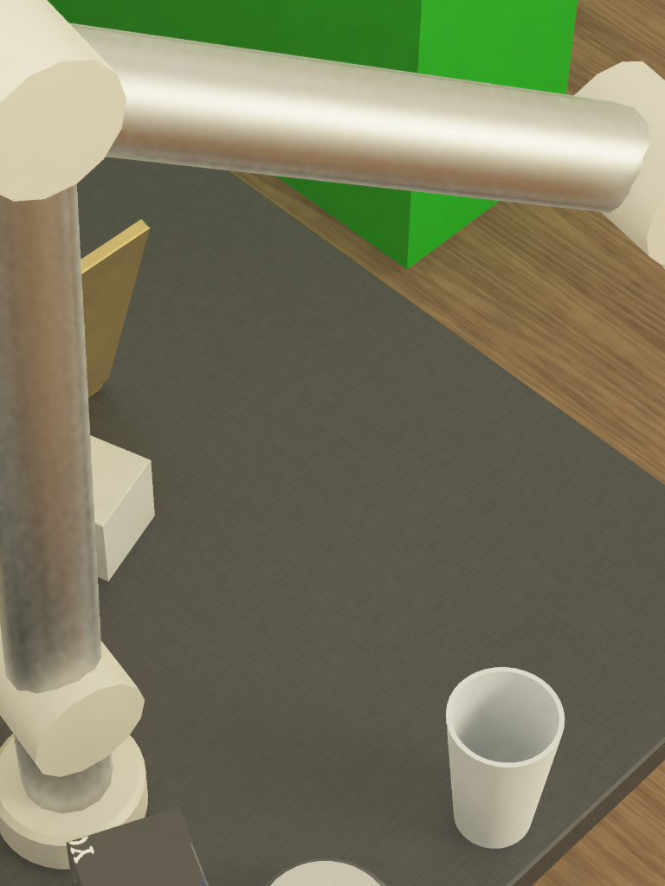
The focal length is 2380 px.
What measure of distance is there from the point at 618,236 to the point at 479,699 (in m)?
1.309

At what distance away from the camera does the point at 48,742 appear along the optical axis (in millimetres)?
1277

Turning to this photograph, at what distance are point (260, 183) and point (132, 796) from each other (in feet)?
4.453

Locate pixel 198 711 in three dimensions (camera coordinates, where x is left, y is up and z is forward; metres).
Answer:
(0.082, -0.165, 1.457)

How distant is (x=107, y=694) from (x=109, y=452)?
0.264 meters

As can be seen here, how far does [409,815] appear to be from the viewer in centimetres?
141.3

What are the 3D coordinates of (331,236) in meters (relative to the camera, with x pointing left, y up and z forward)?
(0.001, 0.225, 2.592)

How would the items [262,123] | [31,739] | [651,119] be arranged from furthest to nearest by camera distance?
[31,739] → [651,119] → [262,123]

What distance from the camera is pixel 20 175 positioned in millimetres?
970

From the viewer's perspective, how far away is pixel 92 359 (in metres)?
1.560

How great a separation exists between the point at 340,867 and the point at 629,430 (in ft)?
3.746

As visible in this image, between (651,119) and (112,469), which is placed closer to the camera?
(651,119)

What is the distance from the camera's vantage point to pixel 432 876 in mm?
1387

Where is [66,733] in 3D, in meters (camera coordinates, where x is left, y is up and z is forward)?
(0.143, -0.156, 1.282)

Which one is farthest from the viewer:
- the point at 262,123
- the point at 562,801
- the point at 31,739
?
the point at 562,801

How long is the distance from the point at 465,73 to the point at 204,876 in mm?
1357

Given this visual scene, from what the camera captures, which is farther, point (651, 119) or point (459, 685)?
point (459, 685)

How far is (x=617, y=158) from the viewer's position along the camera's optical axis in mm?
1126

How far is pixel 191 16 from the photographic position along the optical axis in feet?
8.482

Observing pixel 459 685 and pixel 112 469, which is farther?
pixel 112 469

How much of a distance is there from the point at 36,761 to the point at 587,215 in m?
1.469

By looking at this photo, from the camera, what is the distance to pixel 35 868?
1.387 meters

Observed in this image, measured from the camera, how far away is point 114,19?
270.9cm
